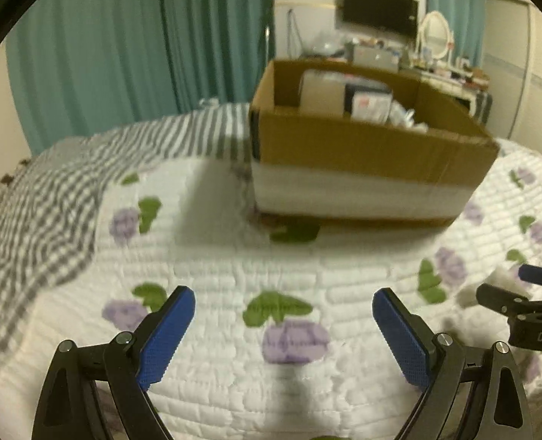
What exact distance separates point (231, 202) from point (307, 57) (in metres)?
1.831

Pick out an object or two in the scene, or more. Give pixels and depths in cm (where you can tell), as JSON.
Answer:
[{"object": "gray checked sheet", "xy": [37, 205]}, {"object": "cardboard box", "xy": [359, 148], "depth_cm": 13.6}]

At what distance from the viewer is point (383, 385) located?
0.371ft

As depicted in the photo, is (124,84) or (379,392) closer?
(379,392)

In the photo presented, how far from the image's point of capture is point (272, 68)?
238mm

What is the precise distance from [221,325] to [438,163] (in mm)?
200

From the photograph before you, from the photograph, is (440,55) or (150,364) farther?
(440,55)

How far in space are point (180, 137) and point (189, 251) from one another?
23.3cm

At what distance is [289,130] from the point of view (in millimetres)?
134

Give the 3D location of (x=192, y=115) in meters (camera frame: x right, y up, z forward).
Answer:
(-0.152, 0.200, 0.401)

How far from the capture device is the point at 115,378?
0.150 ft

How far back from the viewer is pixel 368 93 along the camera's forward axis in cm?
17.4

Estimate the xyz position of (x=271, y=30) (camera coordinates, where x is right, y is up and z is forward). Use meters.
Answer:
(-0.022, 1.541, 1.452)

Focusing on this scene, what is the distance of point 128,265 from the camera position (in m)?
0.194

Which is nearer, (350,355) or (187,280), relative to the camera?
(350,355)

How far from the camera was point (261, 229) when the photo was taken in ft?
0.680

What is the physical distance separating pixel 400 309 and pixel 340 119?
0.347ft

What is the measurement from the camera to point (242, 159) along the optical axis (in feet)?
0.911
